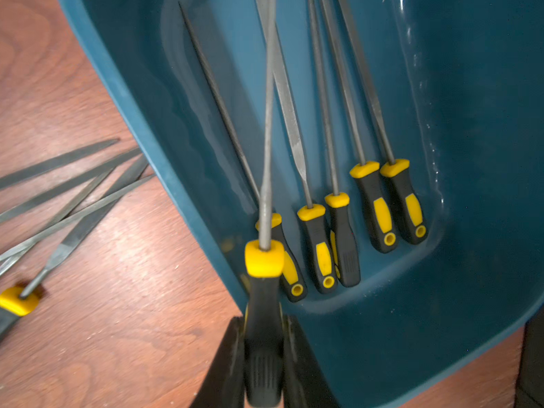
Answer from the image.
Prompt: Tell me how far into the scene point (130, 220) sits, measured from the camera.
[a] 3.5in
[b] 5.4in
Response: b

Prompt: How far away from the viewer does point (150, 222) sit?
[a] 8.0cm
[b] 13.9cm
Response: b

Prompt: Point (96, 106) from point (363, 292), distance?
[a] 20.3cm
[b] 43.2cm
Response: a

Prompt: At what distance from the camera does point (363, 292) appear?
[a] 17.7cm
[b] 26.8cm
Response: a

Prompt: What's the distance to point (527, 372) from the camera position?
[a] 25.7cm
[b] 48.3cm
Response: a

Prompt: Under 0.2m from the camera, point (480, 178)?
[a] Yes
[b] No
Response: a

